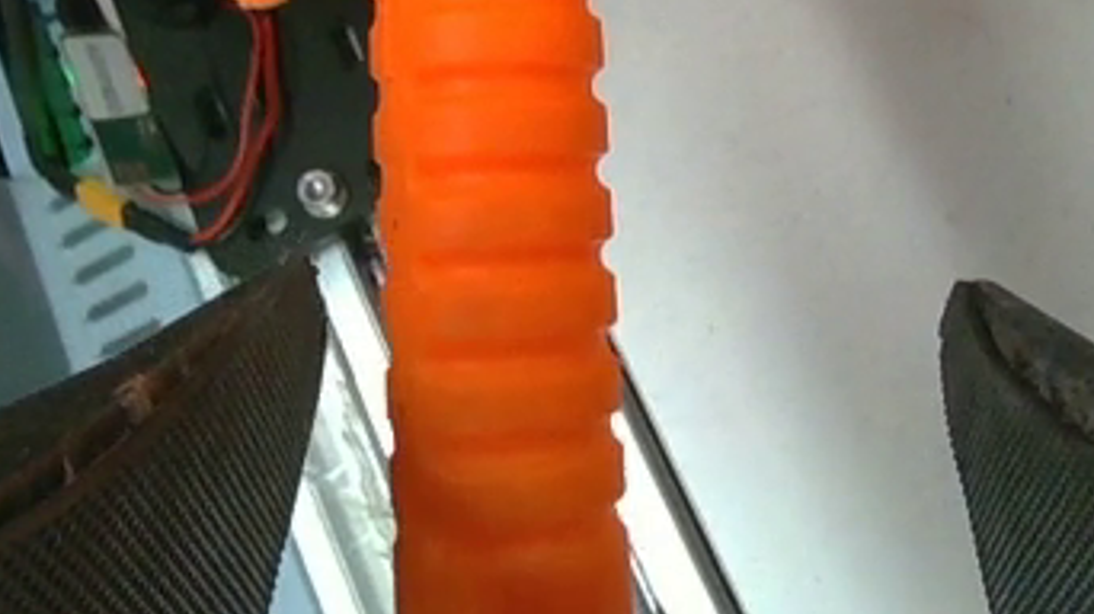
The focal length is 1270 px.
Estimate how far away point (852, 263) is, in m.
0.308
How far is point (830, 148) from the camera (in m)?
0.315
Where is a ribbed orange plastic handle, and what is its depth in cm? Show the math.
Pixel: (497, 219)
Edges: (391, 349), (605, 340)
Span in the image = sqrt((605 - 391)^2 + (349 - 340)^2) = 214 px
Physical span: about 2.1 cm
Distance from the camera = focal length * physical span / span in the image = 1270 * 2.1 / 214 = 12.5 cm
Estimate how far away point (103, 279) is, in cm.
33.5
